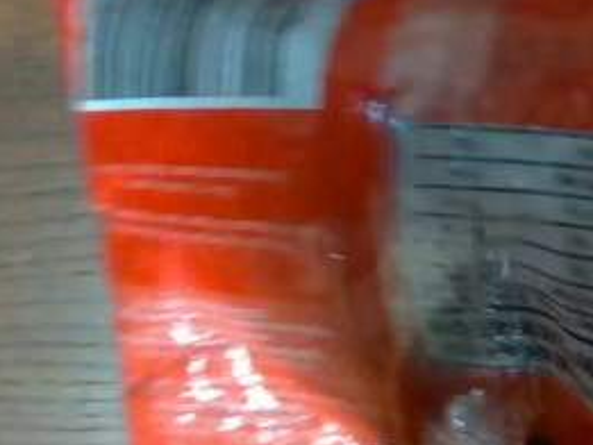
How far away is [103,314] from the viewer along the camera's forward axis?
151 millimetres

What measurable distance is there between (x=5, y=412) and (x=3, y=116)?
60mm

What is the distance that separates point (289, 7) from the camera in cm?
9.8

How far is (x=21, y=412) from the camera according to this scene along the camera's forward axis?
0.528ft

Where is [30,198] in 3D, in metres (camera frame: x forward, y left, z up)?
(0.147, 0.047, 0.004)

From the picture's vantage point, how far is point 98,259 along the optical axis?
5.82 inches

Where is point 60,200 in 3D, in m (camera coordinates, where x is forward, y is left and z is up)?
(0.146, 0.042, 0.004)

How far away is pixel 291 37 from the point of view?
0.315ft

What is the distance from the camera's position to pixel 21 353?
0.157 m

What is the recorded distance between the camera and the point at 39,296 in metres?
0.153

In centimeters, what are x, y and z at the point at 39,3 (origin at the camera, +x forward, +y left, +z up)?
(13.7, 4.2, 3.7)

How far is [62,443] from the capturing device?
16.1cm

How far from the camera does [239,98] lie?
3.84 inches
